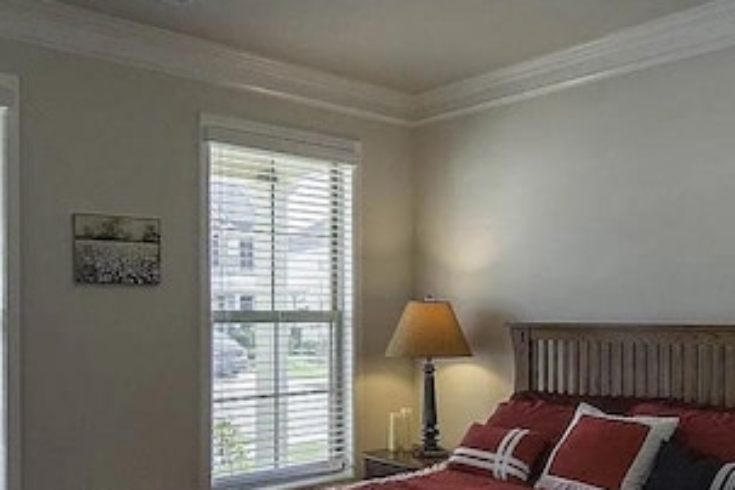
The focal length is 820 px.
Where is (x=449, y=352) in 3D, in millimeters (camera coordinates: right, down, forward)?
(399, 529, 3986)

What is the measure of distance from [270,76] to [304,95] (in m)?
0.23

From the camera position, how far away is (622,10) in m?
3.43

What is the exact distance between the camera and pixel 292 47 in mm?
3822

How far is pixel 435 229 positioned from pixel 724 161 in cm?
158

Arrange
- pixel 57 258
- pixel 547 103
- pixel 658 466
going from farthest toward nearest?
pixel 547 103, pixel 57 258, pixel 658 466

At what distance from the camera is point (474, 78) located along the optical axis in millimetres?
4323

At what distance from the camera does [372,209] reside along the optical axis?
14.7 feet

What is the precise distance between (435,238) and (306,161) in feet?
2.77

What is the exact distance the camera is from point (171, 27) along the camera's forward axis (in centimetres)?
358

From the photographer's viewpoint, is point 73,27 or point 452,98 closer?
point 73,27

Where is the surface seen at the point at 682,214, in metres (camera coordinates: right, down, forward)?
(1.32, -0.12, 3.52)

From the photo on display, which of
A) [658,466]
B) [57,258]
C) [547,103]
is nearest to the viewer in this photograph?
[658,466]

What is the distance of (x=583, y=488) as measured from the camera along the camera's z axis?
2872 millimetres

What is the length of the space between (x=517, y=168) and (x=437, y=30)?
0.88 m

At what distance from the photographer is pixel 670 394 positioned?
3.38 m

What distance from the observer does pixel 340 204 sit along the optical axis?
4395mm

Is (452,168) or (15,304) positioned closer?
(15,304)

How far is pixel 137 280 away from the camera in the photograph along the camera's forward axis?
351 centimetres

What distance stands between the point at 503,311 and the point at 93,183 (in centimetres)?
206

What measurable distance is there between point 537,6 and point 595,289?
50.3 inches

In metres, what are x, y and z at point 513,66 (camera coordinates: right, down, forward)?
(0.70, -0.85, 4.13)

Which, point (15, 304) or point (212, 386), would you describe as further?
point (212, 386)
